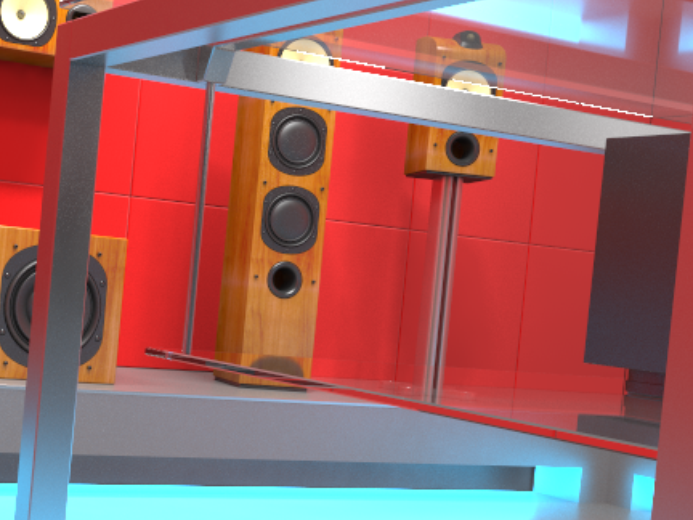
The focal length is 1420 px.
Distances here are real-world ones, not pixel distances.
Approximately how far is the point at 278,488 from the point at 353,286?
102 centimetres

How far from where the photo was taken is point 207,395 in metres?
3.39

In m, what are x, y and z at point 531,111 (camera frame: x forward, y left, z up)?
(1.05, -0.13, 0.11)

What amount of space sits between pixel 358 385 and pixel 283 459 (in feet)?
9.30

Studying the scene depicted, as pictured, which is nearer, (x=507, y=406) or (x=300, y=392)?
(x=507, y=406)

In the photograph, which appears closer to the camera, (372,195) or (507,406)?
(507,406)

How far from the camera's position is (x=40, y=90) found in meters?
3.97

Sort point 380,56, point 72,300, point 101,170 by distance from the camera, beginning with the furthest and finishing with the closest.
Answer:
point 101,170, point 380,56, point 72,300

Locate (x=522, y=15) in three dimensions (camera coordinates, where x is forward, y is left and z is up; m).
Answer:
(0.79, -0.09, 0.13)

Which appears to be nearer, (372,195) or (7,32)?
(7,32)

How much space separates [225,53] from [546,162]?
416cm

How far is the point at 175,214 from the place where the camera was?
13.8 feet

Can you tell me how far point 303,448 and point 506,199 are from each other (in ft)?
5.35

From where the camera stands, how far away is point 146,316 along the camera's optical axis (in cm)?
417

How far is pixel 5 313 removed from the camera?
10.8 ft

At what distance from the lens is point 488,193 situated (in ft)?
15.9

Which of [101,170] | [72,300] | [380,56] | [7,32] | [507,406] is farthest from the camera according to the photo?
[101,170]

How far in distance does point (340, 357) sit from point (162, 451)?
1.29 meters

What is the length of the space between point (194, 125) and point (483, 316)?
4.10ft

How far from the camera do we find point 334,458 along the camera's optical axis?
11.8 feet

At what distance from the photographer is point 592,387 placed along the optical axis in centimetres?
94

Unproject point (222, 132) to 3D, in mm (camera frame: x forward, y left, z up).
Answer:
(4287, 375, 383)

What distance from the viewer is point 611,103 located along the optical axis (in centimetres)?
109
